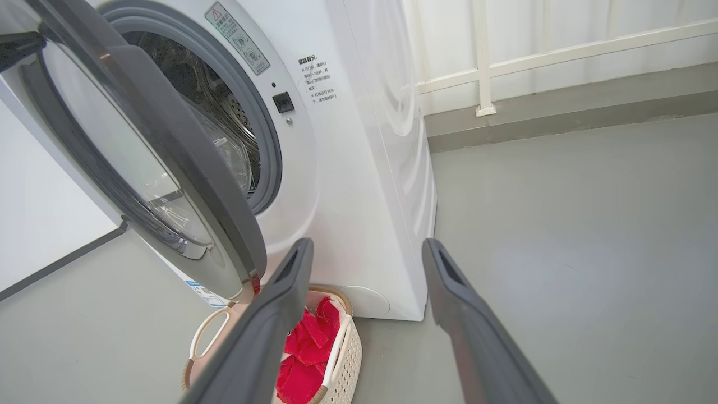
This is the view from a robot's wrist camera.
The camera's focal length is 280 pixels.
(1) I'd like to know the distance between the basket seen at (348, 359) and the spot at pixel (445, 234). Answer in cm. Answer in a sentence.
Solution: A string stretched from the basket seen at (348, 359) to the spot at pixel (445, 234) would measure 47.2 cm.
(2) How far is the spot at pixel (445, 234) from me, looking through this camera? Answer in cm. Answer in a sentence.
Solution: The camera is separated from the spot at pixel (445, 234) by 79.6 cm.
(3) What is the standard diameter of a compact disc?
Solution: 120 millimetres
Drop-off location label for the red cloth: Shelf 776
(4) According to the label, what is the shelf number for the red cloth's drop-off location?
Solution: The shelf number for the drop-off location is 776.
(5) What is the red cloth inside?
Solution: A laundry basket
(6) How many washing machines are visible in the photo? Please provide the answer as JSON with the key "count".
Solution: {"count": 1}
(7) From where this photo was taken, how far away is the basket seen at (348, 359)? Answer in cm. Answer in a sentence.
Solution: The basket seen at (348, 359) appears at a camera distance of 46.6 cm.
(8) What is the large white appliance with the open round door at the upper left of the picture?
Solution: It is a front-loading washing machine.
